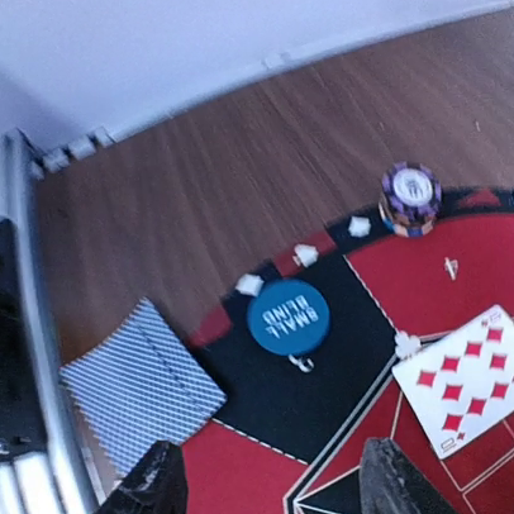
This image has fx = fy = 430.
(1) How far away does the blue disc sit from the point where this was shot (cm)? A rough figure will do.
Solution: 26 cm
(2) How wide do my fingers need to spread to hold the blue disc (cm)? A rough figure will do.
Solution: 5 cm
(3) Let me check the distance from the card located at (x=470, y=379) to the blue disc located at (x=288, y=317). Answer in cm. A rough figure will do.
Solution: 12 cm
